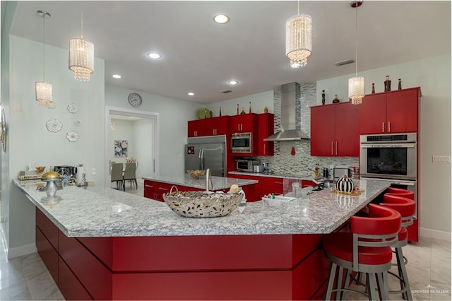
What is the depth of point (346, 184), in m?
2.33
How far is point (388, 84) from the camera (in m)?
3.77
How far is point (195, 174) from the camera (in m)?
4.14
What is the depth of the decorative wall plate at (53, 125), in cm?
327.1
